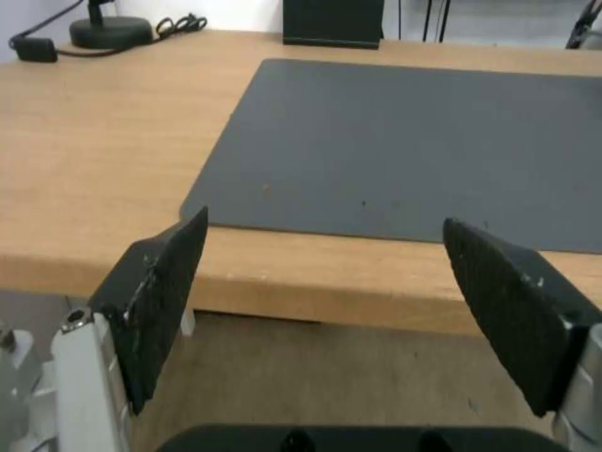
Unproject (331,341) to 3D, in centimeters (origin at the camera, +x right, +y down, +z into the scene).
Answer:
(11.1, 30.9, 110.1)

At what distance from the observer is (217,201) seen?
232 mm

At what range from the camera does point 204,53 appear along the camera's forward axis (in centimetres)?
56.4

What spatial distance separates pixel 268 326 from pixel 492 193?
98.8 cm

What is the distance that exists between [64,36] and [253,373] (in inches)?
32.40

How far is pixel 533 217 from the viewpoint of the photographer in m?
0.227

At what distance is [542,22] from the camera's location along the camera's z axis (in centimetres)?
262.4

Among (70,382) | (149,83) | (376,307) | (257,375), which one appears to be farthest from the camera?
(257,375)

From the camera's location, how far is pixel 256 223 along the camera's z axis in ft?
0.706

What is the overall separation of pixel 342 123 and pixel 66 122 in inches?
11.94

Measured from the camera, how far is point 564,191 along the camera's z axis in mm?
253

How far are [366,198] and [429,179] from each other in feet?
0.215

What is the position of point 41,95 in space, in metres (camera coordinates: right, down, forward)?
(-0.330, -0.125, 0.384)

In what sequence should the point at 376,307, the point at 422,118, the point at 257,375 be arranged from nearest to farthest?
the point at 376,307 → the point at 422,118 → the point at 257,375

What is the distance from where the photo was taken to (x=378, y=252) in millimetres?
200

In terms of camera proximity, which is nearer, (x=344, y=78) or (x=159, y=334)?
(x=159, y=334)

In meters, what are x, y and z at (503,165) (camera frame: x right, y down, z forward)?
(0.189, -0.043, 0.282)

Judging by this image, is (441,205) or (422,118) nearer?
(441,205)

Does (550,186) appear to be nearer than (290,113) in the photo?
Yes

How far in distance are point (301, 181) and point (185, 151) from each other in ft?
0.395

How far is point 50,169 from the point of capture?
0.260m

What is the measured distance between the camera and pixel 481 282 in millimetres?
101

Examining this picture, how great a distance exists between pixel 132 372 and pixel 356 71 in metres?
0.481
